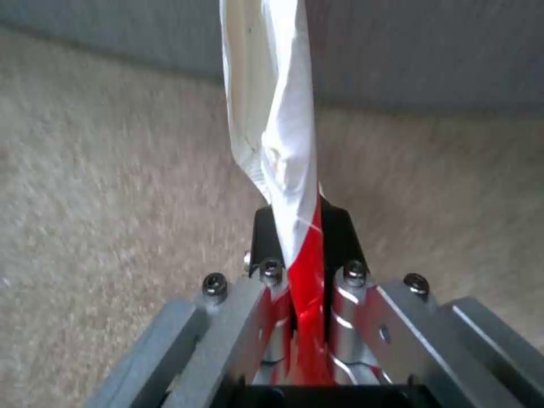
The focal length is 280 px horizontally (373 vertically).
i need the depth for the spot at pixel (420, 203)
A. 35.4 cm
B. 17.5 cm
B
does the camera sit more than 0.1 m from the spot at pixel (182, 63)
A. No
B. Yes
B
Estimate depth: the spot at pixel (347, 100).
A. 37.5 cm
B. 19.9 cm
B
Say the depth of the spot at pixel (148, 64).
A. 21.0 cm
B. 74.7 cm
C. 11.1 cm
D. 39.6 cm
A
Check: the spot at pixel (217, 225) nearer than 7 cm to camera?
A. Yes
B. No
B
